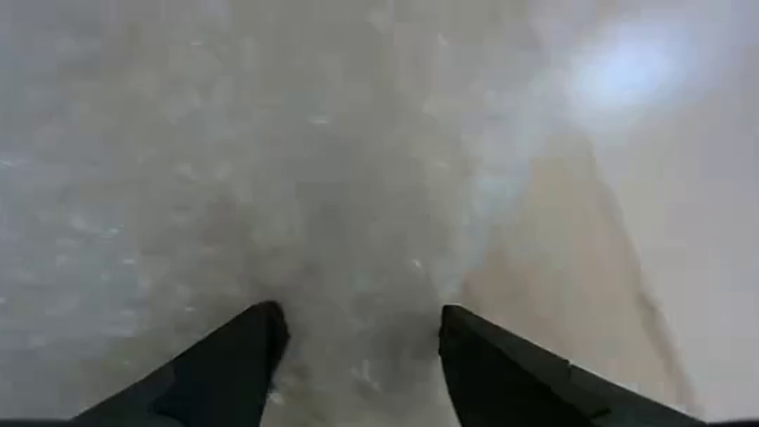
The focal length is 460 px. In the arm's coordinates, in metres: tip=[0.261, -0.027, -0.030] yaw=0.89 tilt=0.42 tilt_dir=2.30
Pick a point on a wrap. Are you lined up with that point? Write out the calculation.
Wrap: at (340, 211)
Where the gripper would land: (370, 331)
Offset right in the picture ≈ -0.008 m
Offset up in the picture ≈ 0.028 m
Picture right, in the arm's axes = (cos(yaw), sin(yaw)) = (cos(0.89), sin(0.89)) = (0.629, 0.777)
Picture up, in the arm's axes = (-sin(yaw), cos(yaw)) = (-0.777, 0.629)
Move = offset right × picture right + offset up × picture up = -0.008 × (0.629, 0.777) + 0.028 × (-0.777, 0.629) = (-0.027, 0.011) m
Goal = tip + move = (0.261, -0.027) + (-0.027, 0.011) = (0.234, -0.016) m
Length of the move = √((-0.027)² + 0.011²) = 0.029 m
Lined up (within 0.02 m)? 0.029 ≥ 0.02, so no
